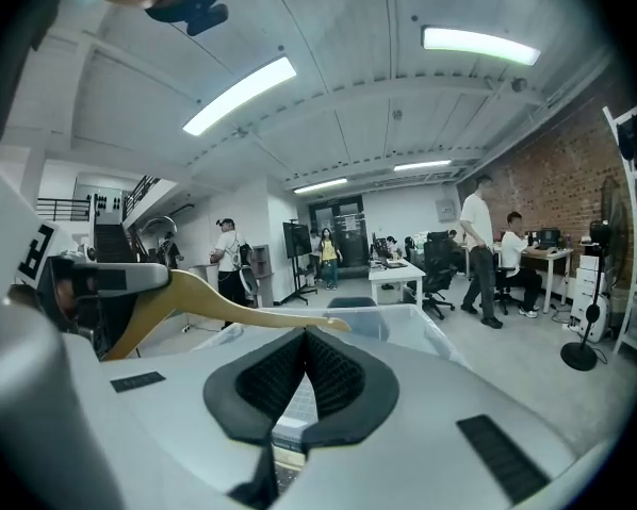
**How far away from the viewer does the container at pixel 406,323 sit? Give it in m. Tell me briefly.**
In this image, the depth of the container at pixel 406,323 is roughly 0.50 meters.

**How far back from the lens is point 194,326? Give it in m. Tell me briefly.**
The z-distance from the camera to point 194,326 is 2.17 meters.

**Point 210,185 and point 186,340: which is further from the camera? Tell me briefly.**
Out of point 210,185 and point 186,340, the one further from the camera is point 210,185.

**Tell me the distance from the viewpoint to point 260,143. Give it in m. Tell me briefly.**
The estimated depth of point 260,143 from the camera is 2.06 meters.

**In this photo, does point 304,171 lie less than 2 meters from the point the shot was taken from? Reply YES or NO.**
NO

